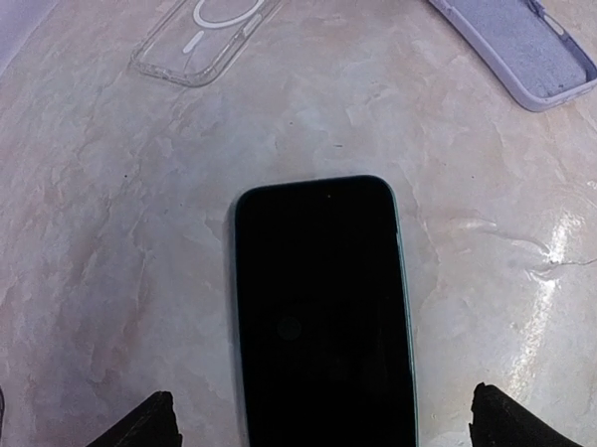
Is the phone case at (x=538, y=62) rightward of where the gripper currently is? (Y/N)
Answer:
Y
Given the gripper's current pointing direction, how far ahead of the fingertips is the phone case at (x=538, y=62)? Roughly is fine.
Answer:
14 cm
